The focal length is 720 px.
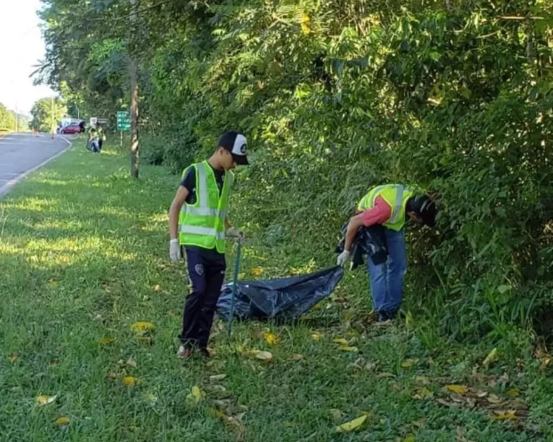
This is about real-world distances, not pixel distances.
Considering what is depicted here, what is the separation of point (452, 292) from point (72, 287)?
139 inches

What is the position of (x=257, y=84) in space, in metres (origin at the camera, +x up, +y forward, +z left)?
(1.82, 9.58, 0.26)

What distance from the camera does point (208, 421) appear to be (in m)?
4.02

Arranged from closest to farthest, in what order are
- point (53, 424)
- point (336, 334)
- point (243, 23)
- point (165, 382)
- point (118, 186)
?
point (53, 424) → point (165, 382) → point (336, 334) → point (243, 23) → point (118, 186)

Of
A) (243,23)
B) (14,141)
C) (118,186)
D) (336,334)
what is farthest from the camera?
(14,141)

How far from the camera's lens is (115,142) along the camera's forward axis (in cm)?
4300

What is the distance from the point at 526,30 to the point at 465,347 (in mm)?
2236

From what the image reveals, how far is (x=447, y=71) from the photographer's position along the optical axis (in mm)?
4723

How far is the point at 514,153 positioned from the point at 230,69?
19.0ft

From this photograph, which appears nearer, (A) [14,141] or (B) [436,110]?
(B) [436,110]

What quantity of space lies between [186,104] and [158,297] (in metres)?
9.60

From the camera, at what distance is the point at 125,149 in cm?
3553

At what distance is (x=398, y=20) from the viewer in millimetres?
4691

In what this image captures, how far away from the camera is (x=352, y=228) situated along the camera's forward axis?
19.9 ft

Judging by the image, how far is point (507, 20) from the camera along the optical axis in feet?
15.3

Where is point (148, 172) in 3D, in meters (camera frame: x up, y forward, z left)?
(1.53, 22.78, 4.09)

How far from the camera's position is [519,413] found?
418 centimetres

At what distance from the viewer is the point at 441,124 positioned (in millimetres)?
4859

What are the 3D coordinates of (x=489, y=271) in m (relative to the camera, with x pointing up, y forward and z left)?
(-0.35, 4.98, -1.48)

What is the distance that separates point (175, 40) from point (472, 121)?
8.45 meters

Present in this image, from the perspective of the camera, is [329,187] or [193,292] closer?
[193,292]

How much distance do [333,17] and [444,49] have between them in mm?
2249

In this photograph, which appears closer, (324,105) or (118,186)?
(324,105)
